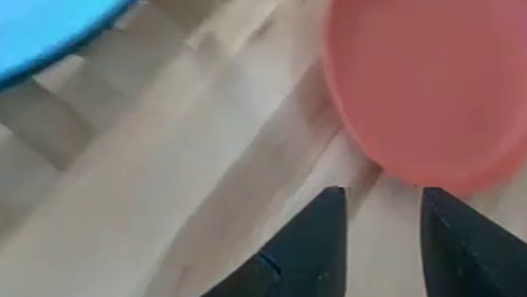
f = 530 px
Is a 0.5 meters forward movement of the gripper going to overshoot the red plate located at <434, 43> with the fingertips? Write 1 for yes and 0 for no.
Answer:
1
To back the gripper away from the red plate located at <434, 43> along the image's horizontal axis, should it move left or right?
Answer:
left
